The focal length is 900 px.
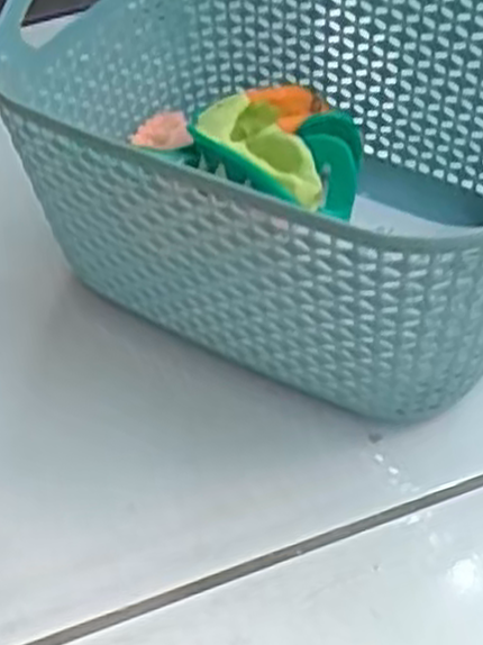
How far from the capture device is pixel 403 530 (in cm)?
24.2

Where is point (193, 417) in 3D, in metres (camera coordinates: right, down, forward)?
(-0.014, 0.029, 0.271)

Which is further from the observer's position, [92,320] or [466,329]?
[92,320]

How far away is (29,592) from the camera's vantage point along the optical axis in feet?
0.781

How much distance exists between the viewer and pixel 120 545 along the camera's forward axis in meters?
0.246

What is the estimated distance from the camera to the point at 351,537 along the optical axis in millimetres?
243

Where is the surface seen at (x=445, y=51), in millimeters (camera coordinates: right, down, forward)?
(64, -85, 290)

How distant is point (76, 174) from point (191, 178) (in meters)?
0.045

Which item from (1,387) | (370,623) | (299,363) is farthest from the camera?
(1,387)

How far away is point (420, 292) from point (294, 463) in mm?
73

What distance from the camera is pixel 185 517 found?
0.251 m

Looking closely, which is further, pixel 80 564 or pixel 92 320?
pixel 92 320

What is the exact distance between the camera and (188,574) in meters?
0.239

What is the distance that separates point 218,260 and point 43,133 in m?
0.058

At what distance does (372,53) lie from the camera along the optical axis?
0.307 metres

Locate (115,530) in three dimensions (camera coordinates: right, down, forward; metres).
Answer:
(-0.036, 0.059, 0.249)

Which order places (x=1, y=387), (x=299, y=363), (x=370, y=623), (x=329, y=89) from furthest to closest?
1. (x=329, y=89)
2. (x=1, y=387)
3. (x=299, y=363)
4. (x=370, y=623)

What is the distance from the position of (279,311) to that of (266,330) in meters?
0.012

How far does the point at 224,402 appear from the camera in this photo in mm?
274

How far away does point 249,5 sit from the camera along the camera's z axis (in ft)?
1.044

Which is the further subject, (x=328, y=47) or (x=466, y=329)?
(x=328, y=47)

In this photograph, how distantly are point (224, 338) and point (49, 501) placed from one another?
0.229 feet

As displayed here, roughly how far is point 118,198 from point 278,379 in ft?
0.234
